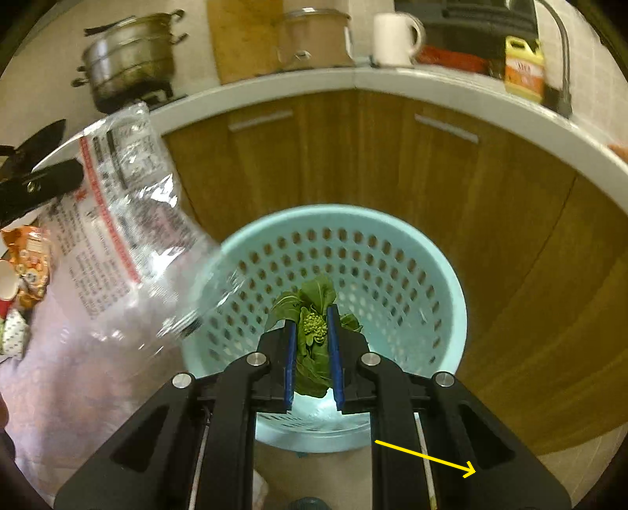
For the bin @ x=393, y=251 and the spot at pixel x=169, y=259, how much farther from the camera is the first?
17.3 cm
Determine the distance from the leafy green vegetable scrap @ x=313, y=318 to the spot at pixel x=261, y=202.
51.1 cm
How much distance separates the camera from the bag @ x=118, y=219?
10.1 cm
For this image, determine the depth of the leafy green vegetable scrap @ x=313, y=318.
11.5 cm
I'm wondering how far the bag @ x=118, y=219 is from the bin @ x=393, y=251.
27.8 cm
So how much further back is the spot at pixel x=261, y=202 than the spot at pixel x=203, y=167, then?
12.8 cm
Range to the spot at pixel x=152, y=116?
32.2 cm
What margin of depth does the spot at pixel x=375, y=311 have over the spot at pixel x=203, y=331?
15.7 cm
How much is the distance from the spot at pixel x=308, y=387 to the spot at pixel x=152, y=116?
49.1 cm
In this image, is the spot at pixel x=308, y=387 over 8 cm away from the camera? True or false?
true
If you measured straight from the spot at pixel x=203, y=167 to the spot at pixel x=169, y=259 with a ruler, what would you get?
41.9 cm
